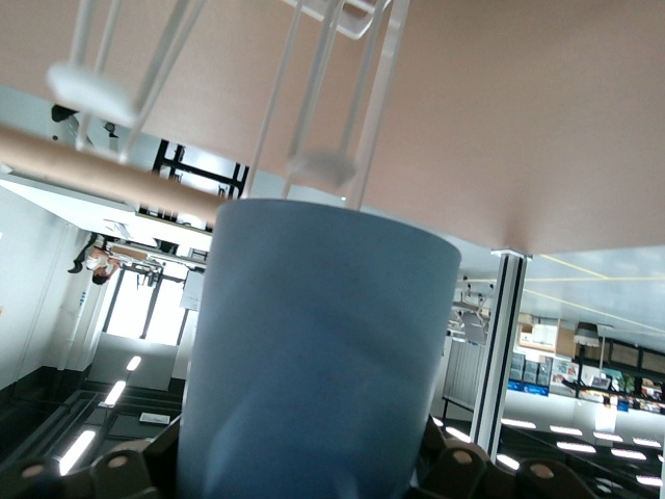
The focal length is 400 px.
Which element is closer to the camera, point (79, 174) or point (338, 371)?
point (338, 371)

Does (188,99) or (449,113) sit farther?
(188,99)

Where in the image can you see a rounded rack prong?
(320, 167)

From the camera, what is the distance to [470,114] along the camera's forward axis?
350 millimetres

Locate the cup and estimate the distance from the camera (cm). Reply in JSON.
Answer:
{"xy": [318, 352], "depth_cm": 9.3}

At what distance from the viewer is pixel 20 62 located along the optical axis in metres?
0.434

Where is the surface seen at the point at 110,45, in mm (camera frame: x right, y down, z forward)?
(-198, -184, 351)

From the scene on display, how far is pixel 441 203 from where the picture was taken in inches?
23.35

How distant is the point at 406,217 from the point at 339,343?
638mm

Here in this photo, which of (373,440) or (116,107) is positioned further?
(116,107)

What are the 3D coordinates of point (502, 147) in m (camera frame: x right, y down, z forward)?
(0.163, -0.105, 0.393)

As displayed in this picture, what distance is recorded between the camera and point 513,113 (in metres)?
0.334

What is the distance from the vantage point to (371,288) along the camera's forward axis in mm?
95

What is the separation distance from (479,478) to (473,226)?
61.2 cm

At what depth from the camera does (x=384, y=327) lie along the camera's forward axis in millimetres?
97

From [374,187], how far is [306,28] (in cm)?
32.4

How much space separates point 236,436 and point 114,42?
15.23 inches

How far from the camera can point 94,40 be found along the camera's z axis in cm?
34.8

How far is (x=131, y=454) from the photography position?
0.111 metres

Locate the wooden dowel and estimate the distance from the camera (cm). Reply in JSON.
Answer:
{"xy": [104, 172], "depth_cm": 14.7}
